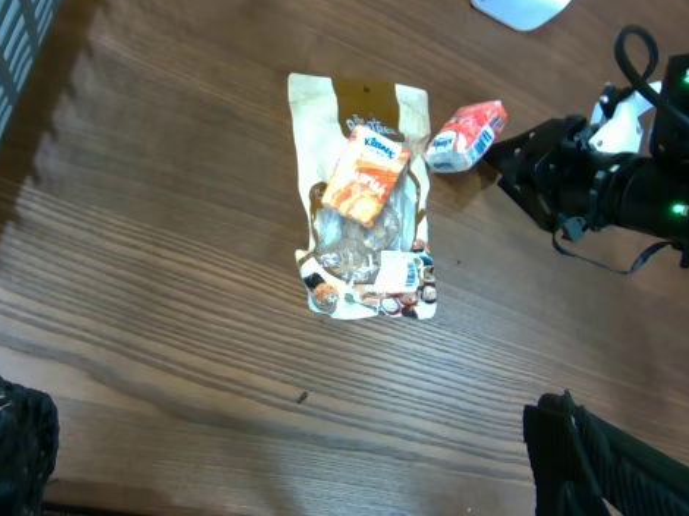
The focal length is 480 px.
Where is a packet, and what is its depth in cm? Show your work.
Pixel: (367, 261)
Opposite edges: (358, 81), (367, 317)
Span in the image = sqrt((367 - 358)^2 + (317 - 81)^2) = 236 px
True span: about 22.4 cm
Distance from the camera = focal length * true span / span in the image = 480 * 22.4 / 236 = 45.6 cm
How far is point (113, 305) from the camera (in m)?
0.388
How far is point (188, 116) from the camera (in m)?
0.406
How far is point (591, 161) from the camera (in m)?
0.379
